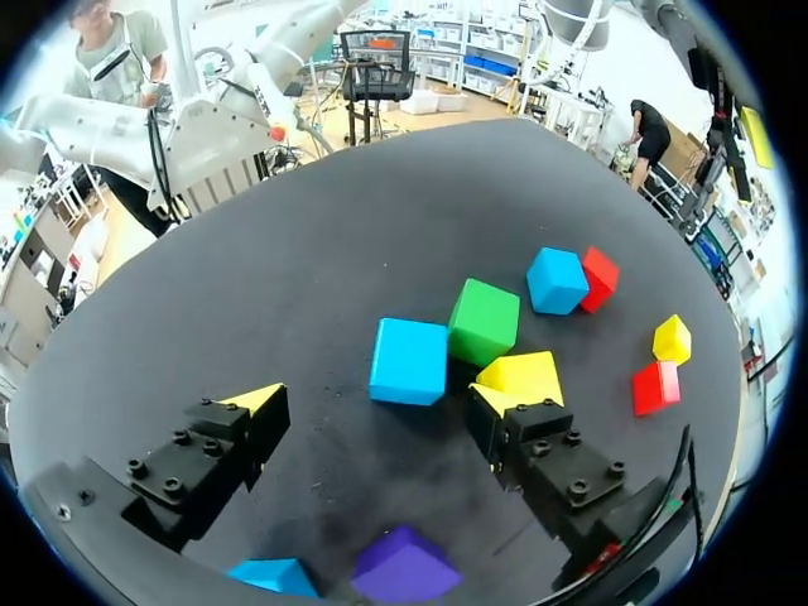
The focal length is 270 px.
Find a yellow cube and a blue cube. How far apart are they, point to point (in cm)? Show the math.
Yellow cube: pixel (520, 376), depth ≈ 10.0 cm
Blue cube: pixel (407, 361), depth ≈ 10.6 cm
Offset across the image ≈ 4.9 cm
Depth offset = 10.6 - 10.0 = 0.6 cm
Straight-line distance = √(offset across the image² + depth offset²) = √(4.9² + 0.6²) = 4.9 cm
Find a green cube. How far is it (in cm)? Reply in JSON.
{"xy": [482, 322], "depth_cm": 11.5}
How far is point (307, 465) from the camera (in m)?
0.10
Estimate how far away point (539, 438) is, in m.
0.06
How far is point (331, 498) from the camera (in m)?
0.09
